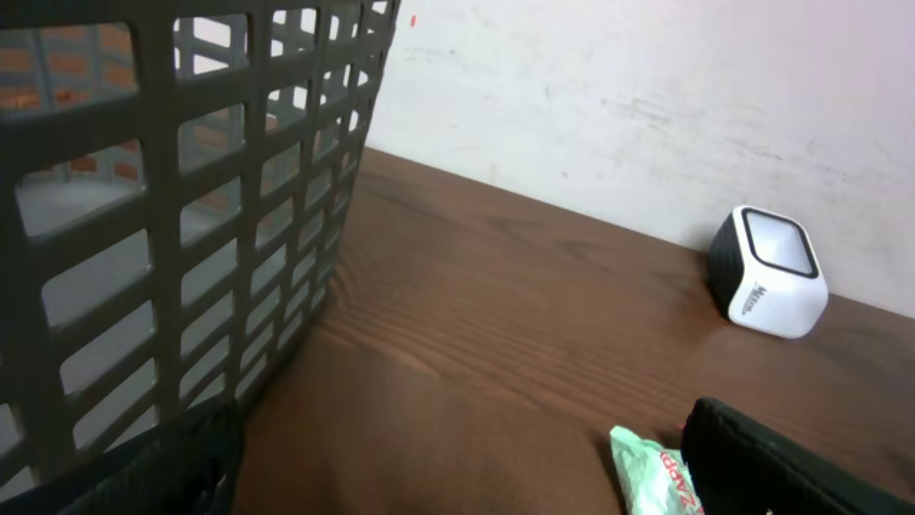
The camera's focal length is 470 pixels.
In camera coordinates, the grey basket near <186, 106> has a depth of 0.11 m.
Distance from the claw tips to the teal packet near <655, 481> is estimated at 0.22 m.
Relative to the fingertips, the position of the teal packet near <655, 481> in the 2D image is lower.
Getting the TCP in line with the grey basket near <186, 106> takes 0.06 m left and 0.06 m up.
